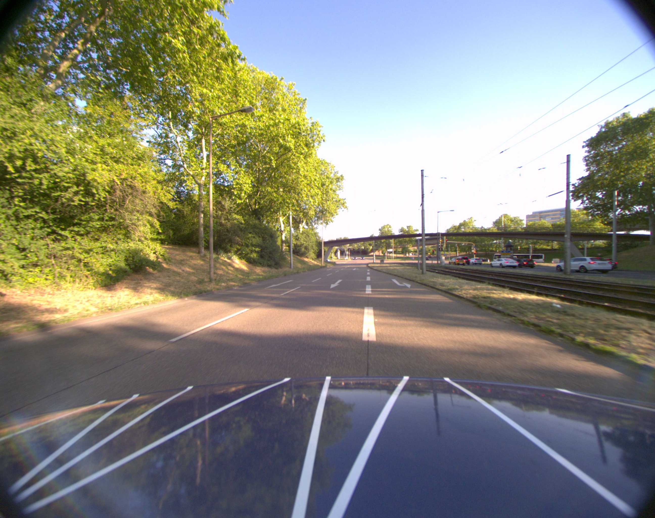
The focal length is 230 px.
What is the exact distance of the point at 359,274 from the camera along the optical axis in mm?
23934

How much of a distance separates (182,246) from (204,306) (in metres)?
16.0

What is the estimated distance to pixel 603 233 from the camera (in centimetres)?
3712

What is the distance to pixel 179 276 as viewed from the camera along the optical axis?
1408 cm

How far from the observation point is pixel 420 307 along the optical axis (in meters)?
7.80

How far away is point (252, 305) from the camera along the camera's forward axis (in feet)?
29.0

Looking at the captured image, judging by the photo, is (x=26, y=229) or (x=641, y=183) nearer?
(x=26, y=229)

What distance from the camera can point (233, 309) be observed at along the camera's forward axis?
27.0 feet

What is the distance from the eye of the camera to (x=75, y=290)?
8.68 meters

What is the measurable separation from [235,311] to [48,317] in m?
5.17

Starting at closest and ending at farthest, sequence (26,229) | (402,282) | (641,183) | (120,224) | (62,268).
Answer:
(26,229), (62,268), (120,224), (402,282), (641,183)

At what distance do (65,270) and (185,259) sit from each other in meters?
8.65

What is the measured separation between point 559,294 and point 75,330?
54.9ft

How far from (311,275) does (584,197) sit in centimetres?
4400

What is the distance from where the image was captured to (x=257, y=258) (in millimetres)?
24578

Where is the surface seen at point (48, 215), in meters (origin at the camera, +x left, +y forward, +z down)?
(9.97, 8.20, -1.63)

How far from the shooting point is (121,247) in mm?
11379

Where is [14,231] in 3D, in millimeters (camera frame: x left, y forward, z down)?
(11116, 8128, -1077)

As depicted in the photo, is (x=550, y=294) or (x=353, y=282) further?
(x=353, y=282)

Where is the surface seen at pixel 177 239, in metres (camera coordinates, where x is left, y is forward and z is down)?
(13.84, 21.05, -2.06)

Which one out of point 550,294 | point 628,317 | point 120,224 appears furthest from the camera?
point 120,224

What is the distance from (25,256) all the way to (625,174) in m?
59.9

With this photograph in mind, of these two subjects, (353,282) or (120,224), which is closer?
(120,224)
